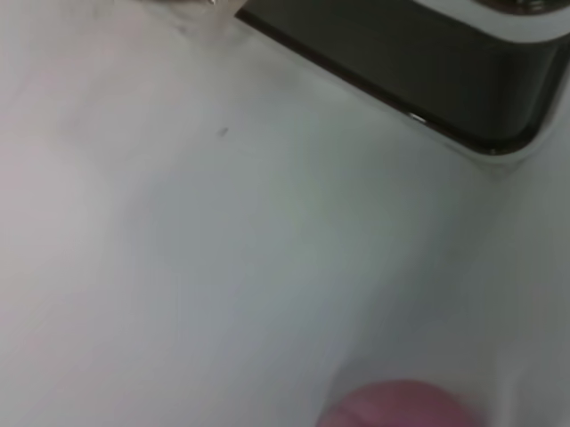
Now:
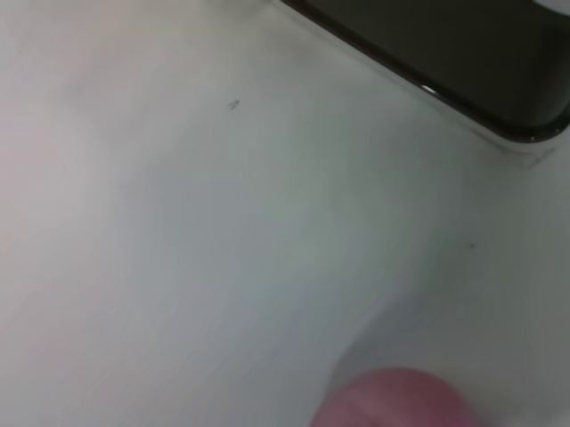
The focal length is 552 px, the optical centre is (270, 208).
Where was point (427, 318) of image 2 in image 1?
[415, 325]
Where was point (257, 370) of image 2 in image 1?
[257, 383]
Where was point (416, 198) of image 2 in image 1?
[399, 212]
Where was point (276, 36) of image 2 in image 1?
[260, 66]
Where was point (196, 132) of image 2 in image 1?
[189, 159]
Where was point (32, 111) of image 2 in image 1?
[34, 147]
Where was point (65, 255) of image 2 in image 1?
[70, 282]
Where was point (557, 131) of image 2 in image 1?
[523, 143]
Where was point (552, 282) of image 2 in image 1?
[531, 285]
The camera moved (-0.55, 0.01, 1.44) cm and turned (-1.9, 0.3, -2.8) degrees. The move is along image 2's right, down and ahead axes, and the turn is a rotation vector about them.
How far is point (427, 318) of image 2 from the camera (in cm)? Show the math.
In image 1: (415, 325)
Lens distortion: small
Corrected for the turn = (415, 325) rotated by (1.9, -0.3, 2.8) degrees = (406, 313)
Shift in x = 406 - 427 = -21 px
Pixels from centre = 406 - 270 = 136 px
Depth = (focal length · move right - pixels from centre · move ahead) / shift = (552 · (-0.55) - 136 · 1.44) / (-21) = (-303.6 - 195.84) / (-21) = -499.44 / (-21) = 23.8 cm
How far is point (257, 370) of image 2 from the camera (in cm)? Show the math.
In image 1: (257, 383)
Lens distortion: small
Corrected for the turn = (257, 383) rotated by (1.9, -0.3, 2.8) degrees = (246, 362)
Shift in x = 246 - 257 = -11 px
Pixels from centre = 246 - 270 = -24 px
Depth = (focal length · move right - pixels from centre · move ahead) / shift = (552 · (-0.55) - (-24) · 1.44) / (-11) = (-303.6 - (-34.56)) / (-11) = -269.04 / (-11) = 24.5 cm
